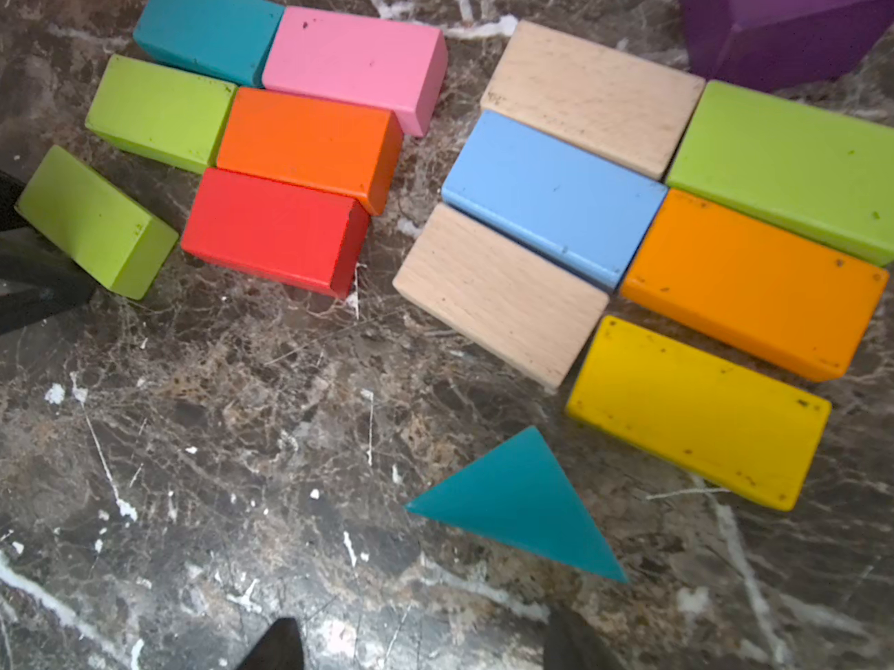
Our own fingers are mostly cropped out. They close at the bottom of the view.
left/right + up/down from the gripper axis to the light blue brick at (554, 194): 1.4 inches right, 2.8 inches up
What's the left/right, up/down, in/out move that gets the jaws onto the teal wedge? 0.9 inches right, 0.3 inches up, 1.0 inches forward
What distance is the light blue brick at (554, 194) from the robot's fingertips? 4.5 inches
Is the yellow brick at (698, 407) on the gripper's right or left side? right
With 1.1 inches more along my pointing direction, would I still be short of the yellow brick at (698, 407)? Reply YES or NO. YES
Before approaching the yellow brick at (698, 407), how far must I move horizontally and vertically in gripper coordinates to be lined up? 2.8 inches right, 1.0 inches up
